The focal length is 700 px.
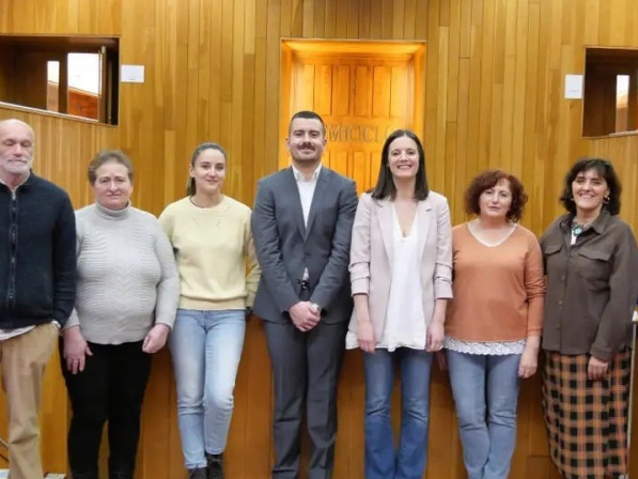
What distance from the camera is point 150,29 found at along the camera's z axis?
5.82 meters

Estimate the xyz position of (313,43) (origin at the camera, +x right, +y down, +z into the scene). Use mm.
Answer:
(-45, -1671, 5895)

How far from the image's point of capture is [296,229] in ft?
8.37

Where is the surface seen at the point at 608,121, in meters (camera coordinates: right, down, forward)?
(2.70, -1.10, 6.44)

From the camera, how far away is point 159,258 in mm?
2549

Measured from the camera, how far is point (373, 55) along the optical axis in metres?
6.13

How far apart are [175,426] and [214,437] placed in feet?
0.88

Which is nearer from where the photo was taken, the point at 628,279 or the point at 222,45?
the point at 628,279

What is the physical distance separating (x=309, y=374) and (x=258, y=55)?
3.87m

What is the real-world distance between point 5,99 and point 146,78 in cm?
145

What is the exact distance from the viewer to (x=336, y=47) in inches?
236

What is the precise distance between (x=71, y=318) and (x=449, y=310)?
135cm

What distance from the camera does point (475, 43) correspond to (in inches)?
229

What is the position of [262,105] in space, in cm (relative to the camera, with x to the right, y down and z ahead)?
(-48, -113, 587)

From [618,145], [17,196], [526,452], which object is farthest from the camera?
[618,145]

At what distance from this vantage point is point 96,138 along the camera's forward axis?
572 centimetres

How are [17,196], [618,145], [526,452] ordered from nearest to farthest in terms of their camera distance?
[17,196]
[526,452]
[618,145]

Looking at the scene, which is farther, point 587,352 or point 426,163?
point 426,163

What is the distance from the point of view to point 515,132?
5876 mm

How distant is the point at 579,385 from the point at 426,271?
0.67m

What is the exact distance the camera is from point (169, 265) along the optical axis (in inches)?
101

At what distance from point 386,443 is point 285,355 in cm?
49

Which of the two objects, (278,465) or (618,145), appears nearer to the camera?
(278,465)
